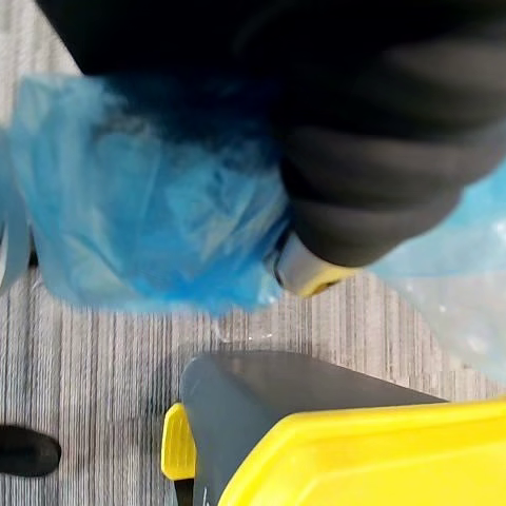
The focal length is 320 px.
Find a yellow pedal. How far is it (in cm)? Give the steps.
Location: (179, 453)
Edge pixels: (178, 403), (178, 480)
Apparent size = 480 - 403 = 77 px
Actual size ≈ 12.1 cm
Distance = focal length × actual size / apparent size = 320 × 12.1 / 77 = 50.3 cm
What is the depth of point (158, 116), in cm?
8.5
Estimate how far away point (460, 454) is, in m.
0.241
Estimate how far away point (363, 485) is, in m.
0.205
